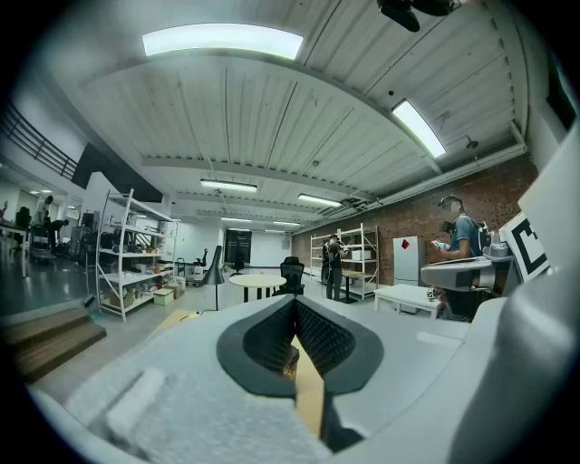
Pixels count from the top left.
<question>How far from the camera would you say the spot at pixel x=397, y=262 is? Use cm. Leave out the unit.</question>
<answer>228</answer>
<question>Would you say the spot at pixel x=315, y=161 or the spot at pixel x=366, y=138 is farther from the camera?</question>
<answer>spot at pixel x=315, y=161</answer>
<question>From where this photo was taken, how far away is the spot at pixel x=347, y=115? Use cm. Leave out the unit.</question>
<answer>127</answer>
